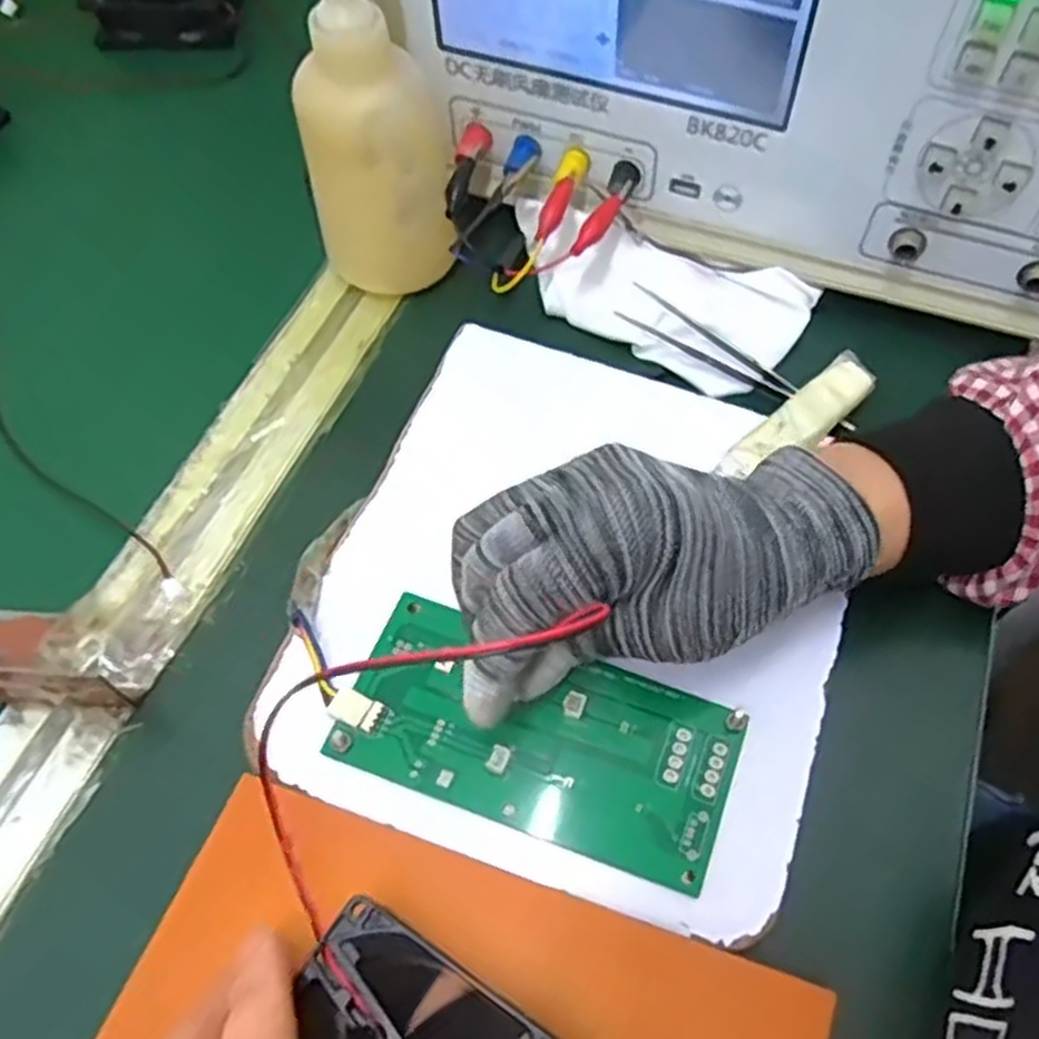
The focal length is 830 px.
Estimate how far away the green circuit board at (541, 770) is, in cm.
28.9
